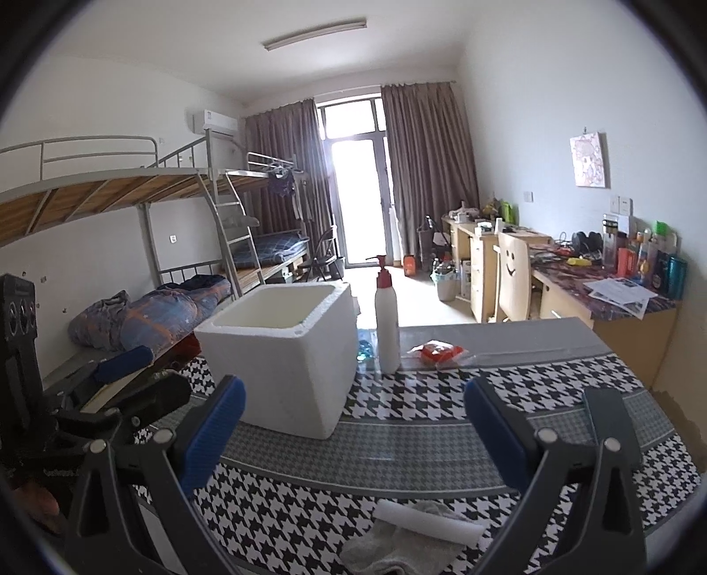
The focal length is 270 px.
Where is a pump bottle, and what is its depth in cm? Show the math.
Location: (387, 323)
Opposite edges: (382, 256), (390, 374)
Size in pixels = sqrt((390 - 382)**2 + (374 - 256)**2) = 118 px
Physical size ~ 19.4 cm
Distance from the camera = focal length * physical size / size in pixels = 270 * 19.4 / 118 = 44.4 cm
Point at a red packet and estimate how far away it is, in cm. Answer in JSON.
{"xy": [438, 352], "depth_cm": 44.3}
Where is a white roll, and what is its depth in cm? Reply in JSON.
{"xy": [427, 522], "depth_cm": 17.6}
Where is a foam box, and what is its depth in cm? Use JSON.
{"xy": [283, 350], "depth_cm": 27.1}
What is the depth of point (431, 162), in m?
3.225
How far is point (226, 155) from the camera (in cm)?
319.1
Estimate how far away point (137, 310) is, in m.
1.126
